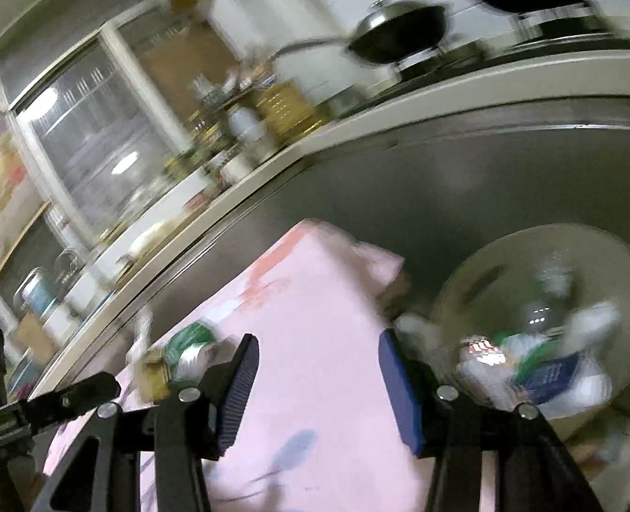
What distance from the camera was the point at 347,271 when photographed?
0.338 metres

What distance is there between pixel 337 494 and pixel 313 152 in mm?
772

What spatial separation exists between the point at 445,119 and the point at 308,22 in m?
0.942

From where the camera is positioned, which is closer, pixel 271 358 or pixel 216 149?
pixel 271 358

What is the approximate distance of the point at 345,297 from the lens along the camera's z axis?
0.287m

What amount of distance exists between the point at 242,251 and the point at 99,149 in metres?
1.120

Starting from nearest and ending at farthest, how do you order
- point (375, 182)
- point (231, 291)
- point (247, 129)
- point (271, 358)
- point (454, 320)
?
point (454, 320)
point (271, 358)
point (231, 291)
point (375, 182)
point (247, 129)

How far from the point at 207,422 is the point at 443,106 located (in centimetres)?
43.9

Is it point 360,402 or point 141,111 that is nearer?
point 360,402

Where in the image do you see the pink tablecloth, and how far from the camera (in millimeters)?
[316, 304], 309 millimeters

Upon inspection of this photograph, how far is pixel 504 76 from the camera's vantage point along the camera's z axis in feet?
0.764

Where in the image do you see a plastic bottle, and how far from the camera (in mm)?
(540,318), 230 mm

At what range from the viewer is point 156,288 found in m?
0.717

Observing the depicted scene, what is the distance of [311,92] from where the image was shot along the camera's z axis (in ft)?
3.524

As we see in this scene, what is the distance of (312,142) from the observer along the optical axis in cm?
72.6

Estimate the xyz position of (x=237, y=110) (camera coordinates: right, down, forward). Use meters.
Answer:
(-0.324, -0.609, 1.058)

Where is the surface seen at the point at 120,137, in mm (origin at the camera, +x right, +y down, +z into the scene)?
(-1017, -633, 1161)

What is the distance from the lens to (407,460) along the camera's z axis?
0.131 m

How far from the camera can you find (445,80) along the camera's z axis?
344 millimetres
